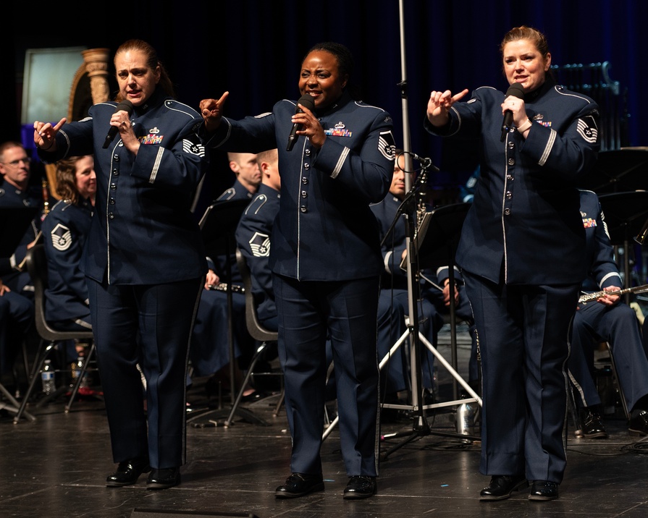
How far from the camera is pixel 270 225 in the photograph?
11.0 meters

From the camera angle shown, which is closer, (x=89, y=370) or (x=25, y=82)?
(x=89, y=370)

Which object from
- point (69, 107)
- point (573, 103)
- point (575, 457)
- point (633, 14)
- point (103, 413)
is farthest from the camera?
point (633, 14)

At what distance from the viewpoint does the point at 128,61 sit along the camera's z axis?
26.0 feet

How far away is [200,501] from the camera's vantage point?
763cm

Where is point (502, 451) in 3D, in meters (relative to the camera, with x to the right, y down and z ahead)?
(0.62, 0.67, 7.41)

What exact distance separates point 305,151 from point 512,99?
98 cm

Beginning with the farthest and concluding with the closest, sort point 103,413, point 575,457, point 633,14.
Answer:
point 633,14 → point 103,413 → point 575,457

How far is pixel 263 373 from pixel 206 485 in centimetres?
345

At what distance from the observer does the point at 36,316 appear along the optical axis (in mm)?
11690

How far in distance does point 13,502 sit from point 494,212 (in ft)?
6.88

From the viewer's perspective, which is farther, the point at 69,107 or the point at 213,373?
the point at 69,107

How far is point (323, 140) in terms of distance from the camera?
705cm

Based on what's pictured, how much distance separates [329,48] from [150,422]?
1.62m

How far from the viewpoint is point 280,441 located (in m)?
9.92

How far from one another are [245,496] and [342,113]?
4.74 ft

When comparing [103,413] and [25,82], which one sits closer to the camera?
[103,413]

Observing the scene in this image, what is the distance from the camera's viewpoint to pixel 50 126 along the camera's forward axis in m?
7.72

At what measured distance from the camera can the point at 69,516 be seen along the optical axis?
24.3 ft

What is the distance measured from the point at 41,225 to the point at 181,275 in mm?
4522

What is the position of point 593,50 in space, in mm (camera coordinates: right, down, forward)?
(2798, -2170, 22239)

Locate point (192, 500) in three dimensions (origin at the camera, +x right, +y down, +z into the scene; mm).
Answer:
(-470, 867, 7691)

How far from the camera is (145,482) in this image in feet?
27.2
